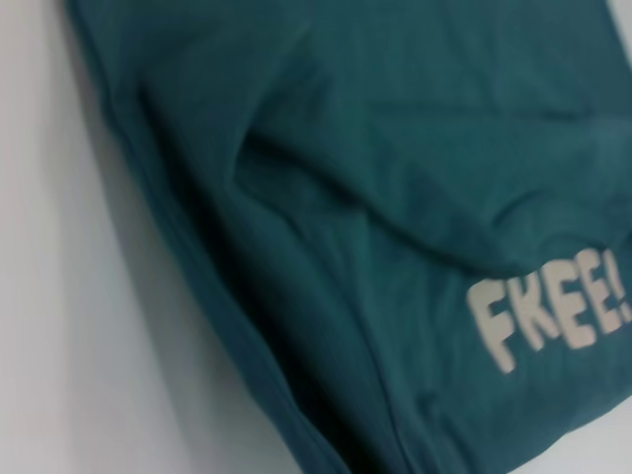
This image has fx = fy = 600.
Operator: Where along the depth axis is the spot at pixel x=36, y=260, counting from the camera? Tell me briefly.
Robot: 7.6 inches.
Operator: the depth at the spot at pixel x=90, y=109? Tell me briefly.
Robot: Depth: 8.5 inches.
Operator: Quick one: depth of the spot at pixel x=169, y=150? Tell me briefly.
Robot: Around 8.9 inches.
